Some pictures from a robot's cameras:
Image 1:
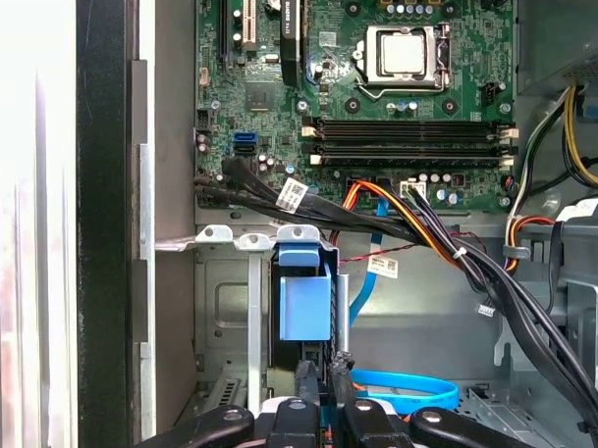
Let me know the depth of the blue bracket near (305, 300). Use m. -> 0.160
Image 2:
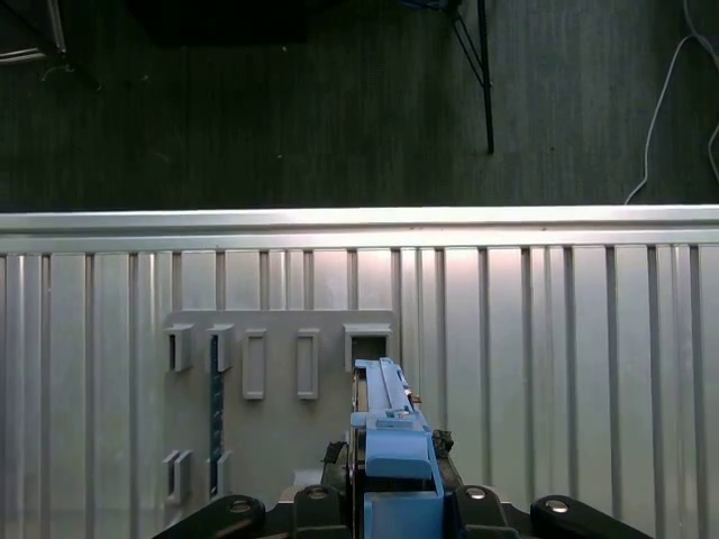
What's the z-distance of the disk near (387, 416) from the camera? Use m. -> 0.158
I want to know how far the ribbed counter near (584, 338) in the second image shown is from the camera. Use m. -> 0.406
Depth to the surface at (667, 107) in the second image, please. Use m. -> 1.255
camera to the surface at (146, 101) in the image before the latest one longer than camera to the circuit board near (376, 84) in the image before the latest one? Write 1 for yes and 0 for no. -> 0
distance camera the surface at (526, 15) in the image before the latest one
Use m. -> 0.301
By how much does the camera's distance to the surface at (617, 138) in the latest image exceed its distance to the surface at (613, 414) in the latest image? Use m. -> 0.838
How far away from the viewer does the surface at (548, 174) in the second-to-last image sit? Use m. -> 0.311
